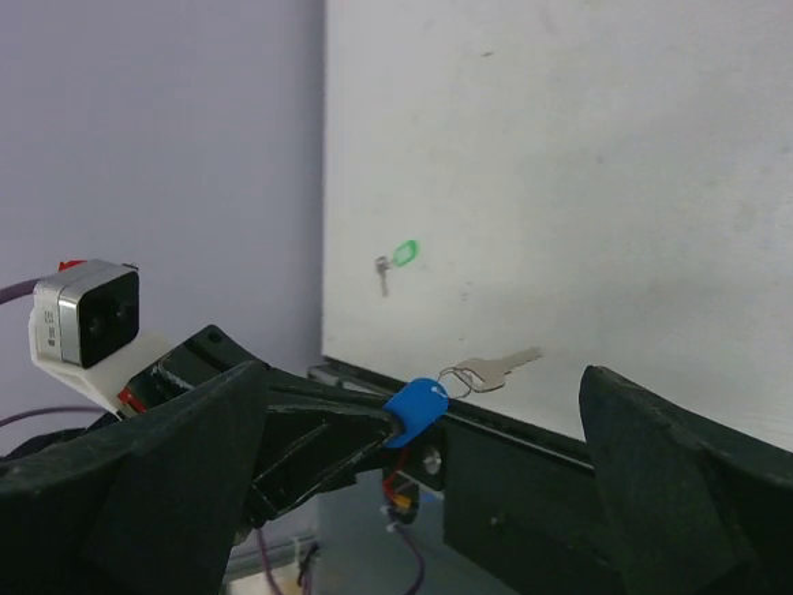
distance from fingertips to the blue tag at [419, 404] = 11.9 cm
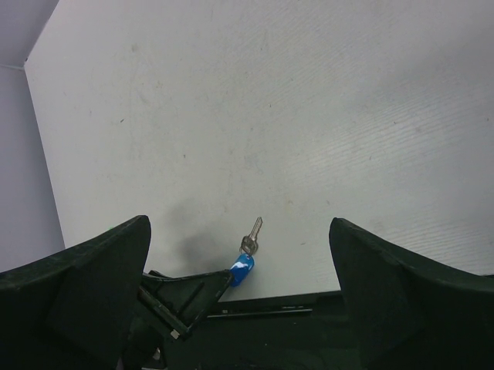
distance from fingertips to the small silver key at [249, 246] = 24.8 cm
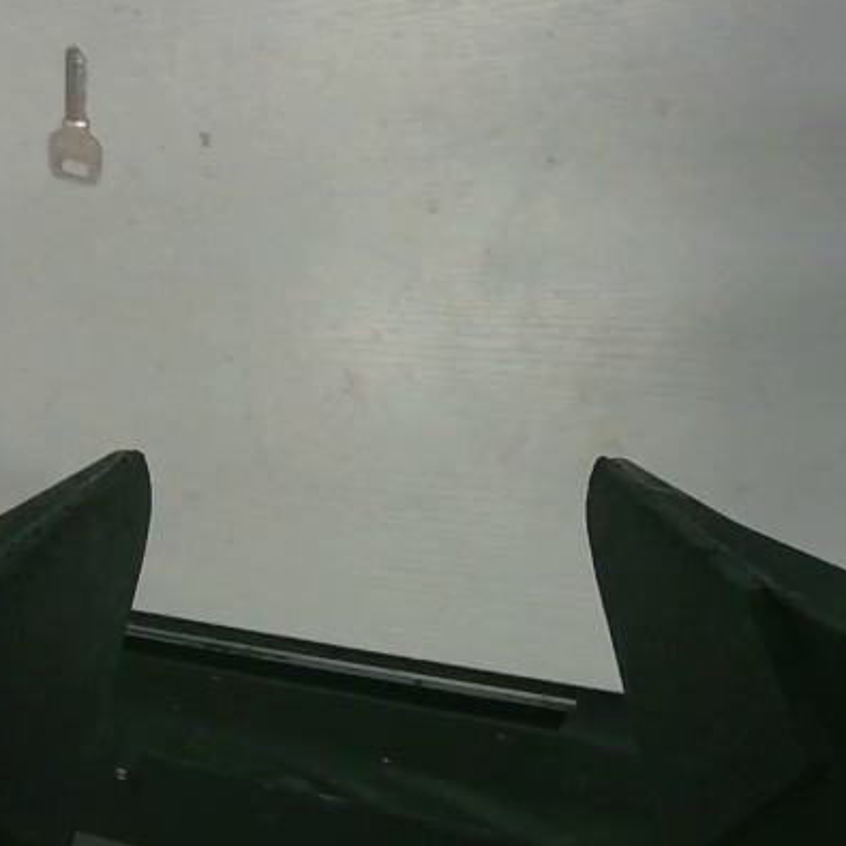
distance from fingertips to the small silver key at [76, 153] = 25.4 cm
